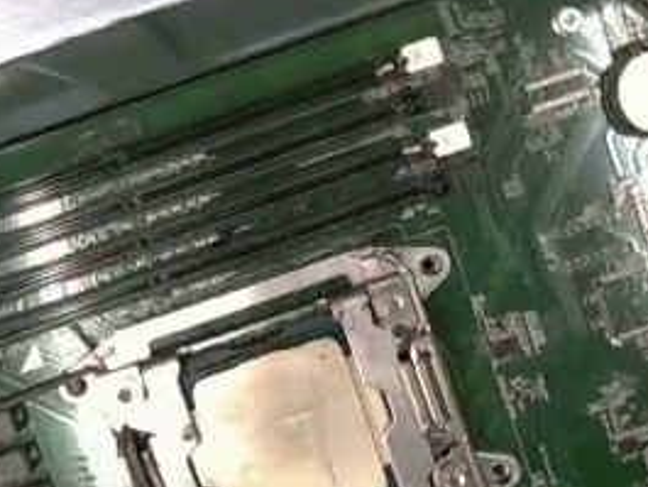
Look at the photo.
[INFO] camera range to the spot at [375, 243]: 0.246 m
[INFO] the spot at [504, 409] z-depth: 0.252 m
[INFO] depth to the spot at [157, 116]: 0.241 m
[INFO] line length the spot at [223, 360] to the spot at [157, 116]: 0.064 m
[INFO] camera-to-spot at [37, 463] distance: 0.248 m
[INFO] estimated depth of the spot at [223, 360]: 0.245 m
